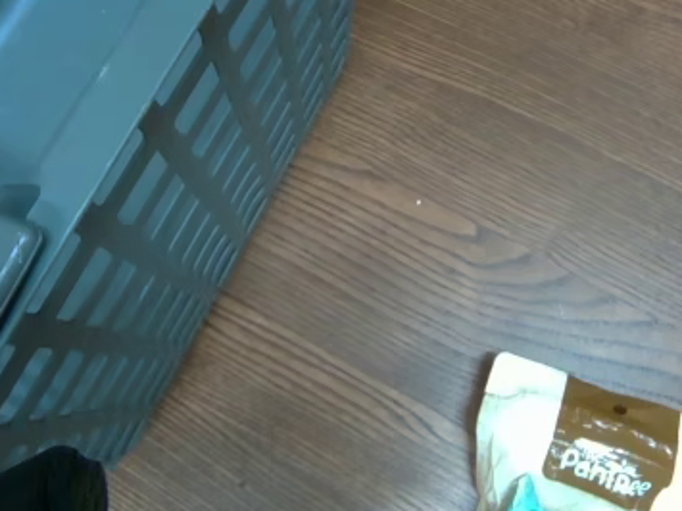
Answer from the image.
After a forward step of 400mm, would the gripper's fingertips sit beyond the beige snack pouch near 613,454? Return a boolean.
True
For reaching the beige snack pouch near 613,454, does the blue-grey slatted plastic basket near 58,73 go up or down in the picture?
Down.
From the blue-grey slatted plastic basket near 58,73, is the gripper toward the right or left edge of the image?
Right.
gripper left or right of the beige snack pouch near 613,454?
Left.
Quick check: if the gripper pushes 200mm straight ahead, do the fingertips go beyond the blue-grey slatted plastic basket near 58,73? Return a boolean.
False
